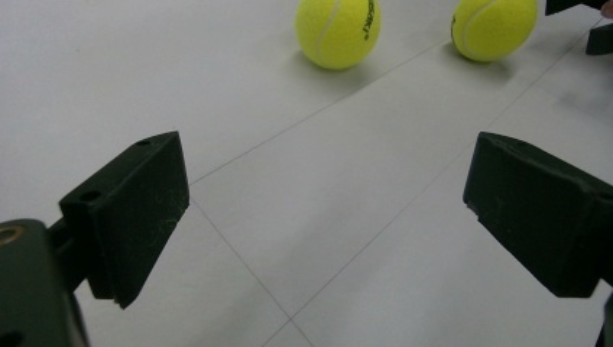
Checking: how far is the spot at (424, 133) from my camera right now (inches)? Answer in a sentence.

From where the picture was taken, the spot at (424, 133) is about 9.1 in away.

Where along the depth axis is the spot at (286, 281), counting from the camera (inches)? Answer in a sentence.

The z-distance from the camera to the spot at (286, 281) is 6.1 in.

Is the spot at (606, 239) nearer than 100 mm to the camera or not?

Yes

